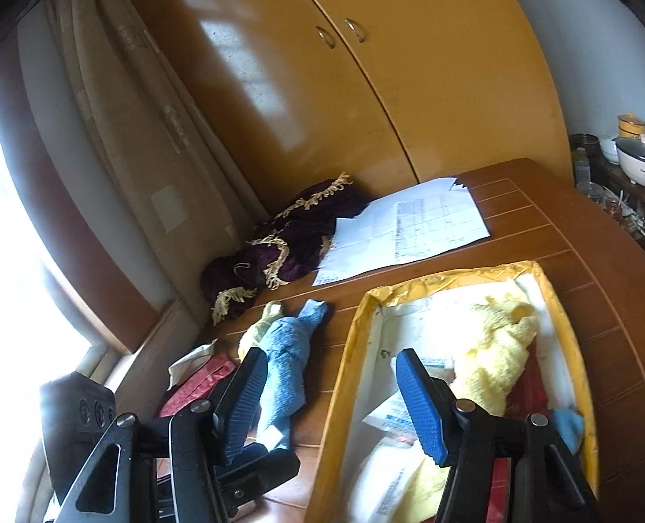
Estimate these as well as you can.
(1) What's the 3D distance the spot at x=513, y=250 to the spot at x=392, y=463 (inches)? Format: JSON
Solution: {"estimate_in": 11.3}
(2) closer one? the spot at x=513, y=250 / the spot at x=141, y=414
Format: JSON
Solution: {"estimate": "spot at x=513, y=250"}
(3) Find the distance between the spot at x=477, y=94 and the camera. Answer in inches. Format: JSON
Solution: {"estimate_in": 17.0}
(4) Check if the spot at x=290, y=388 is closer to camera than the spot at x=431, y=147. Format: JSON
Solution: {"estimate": true}
